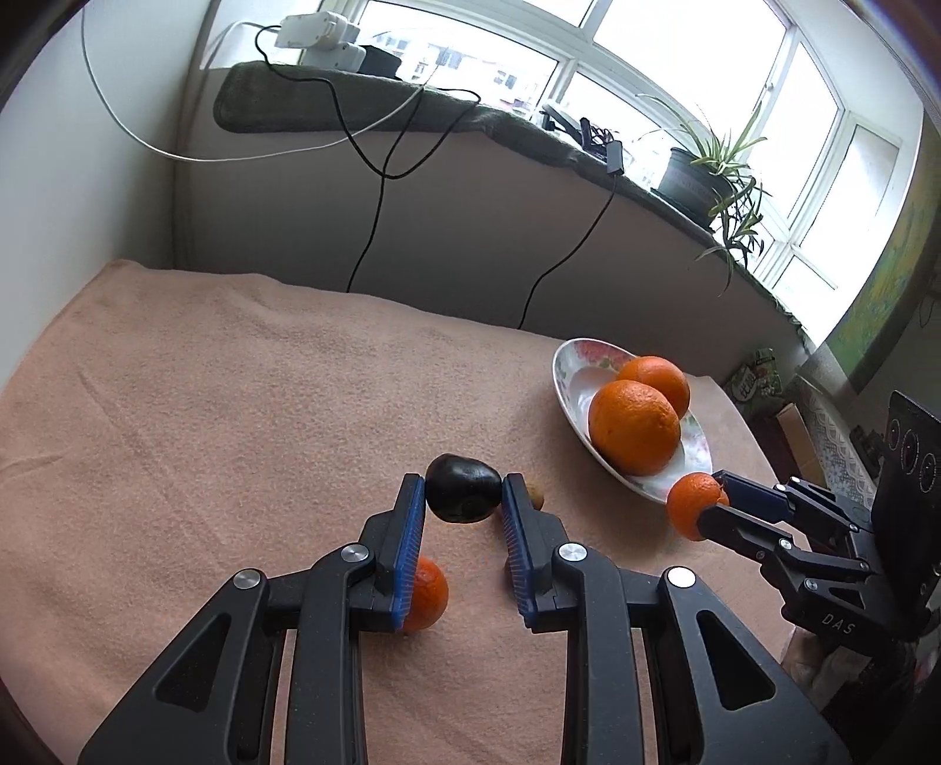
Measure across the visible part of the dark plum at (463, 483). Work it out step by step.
Real size ≈ 2.3 cm
Edges: (463, 456), (463, 524)
Size in the image = 524 − 456 = 68 px
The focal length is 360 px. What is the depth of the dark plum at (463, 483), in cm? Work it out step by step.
Distance from the camera = focal length × real size / size in the image = 360 × 2.3 / 68 = 12.2 cm
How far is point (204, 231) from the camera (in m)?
0.334
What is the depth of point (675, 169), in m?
0.477
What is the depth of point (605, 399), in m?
0.231
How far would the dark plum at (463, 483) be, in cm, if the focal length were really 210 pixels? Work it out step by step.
Distance from the camera = focal length × real size / size in the image = 210 × 2.3 / 68 = 7.1 cm
